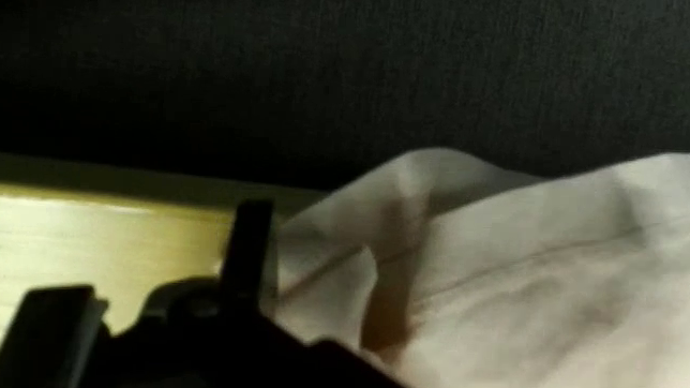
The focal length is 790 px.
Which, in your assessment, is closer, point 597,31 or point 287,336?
point 287,336

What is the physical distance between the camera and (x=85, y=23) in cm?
92.4

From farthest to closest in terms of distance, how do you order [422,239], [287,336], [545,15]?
[545,15], [422,239], [287,336]

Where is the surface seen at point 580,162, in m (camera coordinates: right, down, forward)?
(0.292, -0.040, 0.972)

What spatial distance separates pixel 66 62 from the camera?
933mm

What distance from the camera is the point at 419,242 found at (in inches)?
7.37

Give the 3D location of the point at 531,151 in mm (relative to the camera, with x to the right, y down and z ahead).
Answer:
(232, -53, 969)

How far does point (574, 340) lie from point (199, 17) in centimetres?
80.8

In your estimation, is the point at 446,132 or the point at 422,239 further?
the point at 446,132

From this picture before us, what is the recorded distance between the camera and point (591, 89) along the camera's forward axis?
954mm

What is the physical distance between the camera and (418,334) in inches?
7.41

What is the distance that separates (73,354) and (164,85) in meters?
0.874

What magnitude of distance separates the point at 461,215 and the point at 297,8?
0.780 meters

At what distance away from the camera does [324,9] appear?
92.9cm

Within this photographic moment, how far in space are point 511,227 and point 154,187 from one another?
0.087 meters

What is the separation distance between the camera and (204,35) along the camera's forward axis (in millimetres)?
931

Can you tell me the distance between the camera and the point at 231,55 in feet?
3.075

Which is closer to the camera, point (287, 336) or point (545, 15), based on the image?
point (287, 336)

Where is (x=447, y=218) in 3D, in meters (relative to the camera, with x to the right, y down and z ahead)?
(0.024, 0.006, 0.186)

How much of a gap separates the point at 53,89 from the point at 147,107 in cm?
11.2

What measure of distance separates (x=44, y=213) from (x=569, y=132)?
0.858m

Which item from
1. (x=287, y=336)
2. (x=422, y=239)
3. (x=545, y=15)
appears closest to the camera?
(x=287, y=336)

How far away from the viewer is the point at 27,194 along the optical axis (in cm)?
18.4
